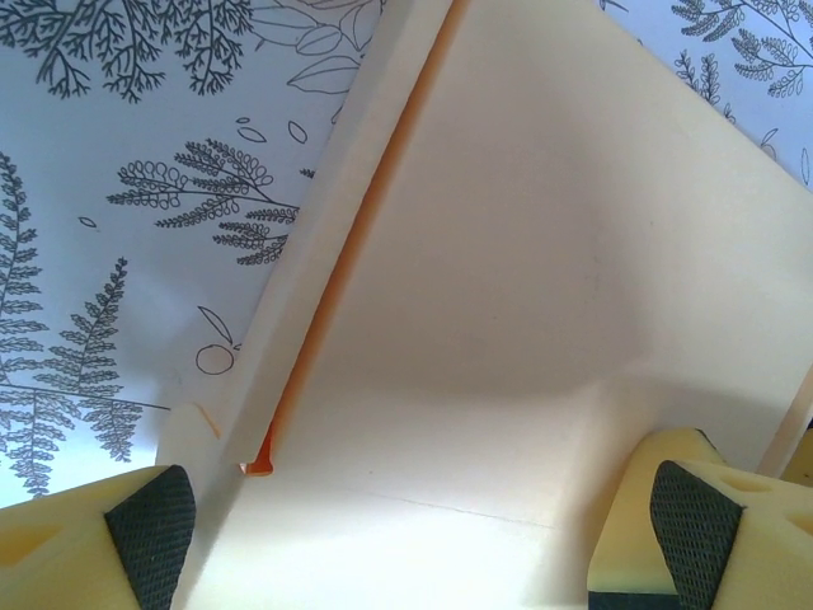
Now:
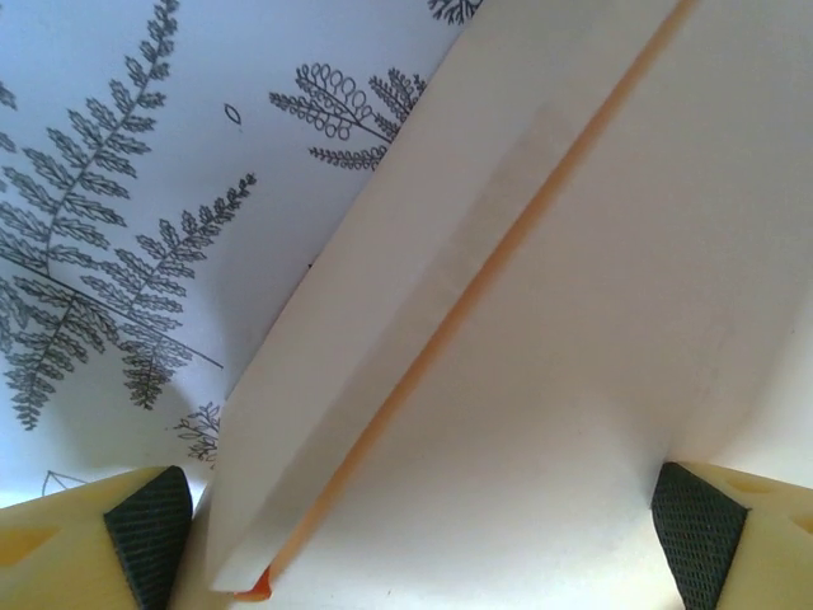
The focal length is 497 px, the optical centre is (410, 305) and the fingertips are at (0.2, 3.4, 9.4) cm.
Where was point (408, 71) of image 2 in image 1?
[200, 139]
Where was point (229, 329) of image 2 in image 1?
[161, 378]
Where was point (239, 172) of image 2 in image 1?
[111, 260]
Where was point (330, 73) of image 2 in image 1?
[143, 165]
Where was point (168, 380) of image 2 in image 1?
[132, 433]
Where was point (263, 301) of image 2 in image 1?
[176, 347]
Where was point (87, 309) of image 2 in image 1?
[48, 399]
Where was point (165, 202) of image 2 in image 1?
[69, 301]
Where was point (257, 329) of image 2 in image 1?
[183, 370]
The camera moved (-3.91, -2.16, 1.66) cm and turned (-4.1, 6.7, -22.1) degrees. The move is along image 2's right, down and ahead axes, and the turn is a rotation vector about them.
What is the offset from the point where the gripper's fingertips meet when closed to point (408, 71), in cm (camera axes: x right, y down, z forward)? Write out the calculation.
In image 1: (200, 139)
Lens distortion: small
With the camera's turn undone = (200, 139) rotated by (4.1, -6.7, 22.1) degrees = (215, 4)
Shift in x = 215 − 408 = -193 px
Pixels from centre = 215 − 410 = -195 px
Depth = (focal length × move right − pixels from centre × move ahead) ÷ shift = (497 × (-3.91) − (-195) × 1.66) ÷ (-193) = (-1943.27 − (-323.7)) ÷ (-193) = -1619.57 ÷ (-193) = 8.4 cm
Right of the camera = (x − centre x) × depth ÷ focal length = (408 − 410) × 8.4 ÷ 497 = 0.0 cm
Down from the camera = (y − centre y) × depth ÷ focal length = (71 − 305) × 8.4 ÷ 497 = -4.0 cm
From the fingertips = (right, down, depth) − fingertips = (0.0, -4.0, 8.4) − (0.2, 3.4, 9.4) = (-0.2, -7.4, -1.0) cm
Is that point where the fingertips would close? no
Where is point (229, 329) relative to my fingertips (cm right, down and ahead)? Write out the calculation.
In image 1: (161, 378)
Lens distortion: small
With the camera's turn undone = (161, 378) rotated by (4.1, -6.7, 22.1) degrees = (82, 229)
Shift in x = 82 − 229 = -147 px
Pixels from centre = 82 − 410 = -328 px
Depth = (focal length × move right − pixels from centre × move ahead) ÷ shift = (497 × (-3.91) − (-328) × 1.66) ÷ (-147) = (-1943.27 − (-544.48)) ÷ (-147) = -1398.79 ÷ (-147) = 9.5 cm
Right of the camera = (x − centre x) × depth ÷ focal length = (229 − 410) × 9.5 ÷ 497 = -3.5 cm
Down from the camera = (y − centre y) × depth ÷ focal length = (329 − 305) × 9.5 ÷ 497 = 0.5 cm
From the fingertips = (right, down, depth) − fingertips = (-3.5, 0.5, 9.5) − (0.2, 3.4, 9.4) = (-3.7, -2.9, 0.1) cm
Is that point where the fingertips would close? no
